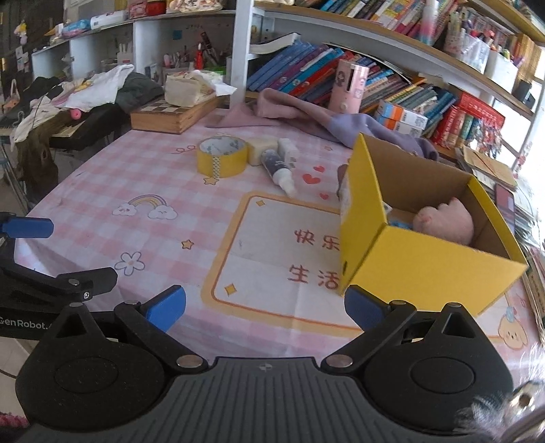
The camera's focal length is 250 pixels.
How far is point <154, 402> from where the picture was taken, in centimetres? 3.8 cm
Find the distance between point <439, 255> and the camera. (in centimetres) 20.3 cm
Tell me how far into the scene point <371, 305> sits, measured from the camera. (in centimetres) 10.3 cm
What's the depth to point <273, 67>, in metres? 0.650 m
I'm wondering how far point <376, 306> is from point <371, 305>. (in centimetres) 0.4 cm
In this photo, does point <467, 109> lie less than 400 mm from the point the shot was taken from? no
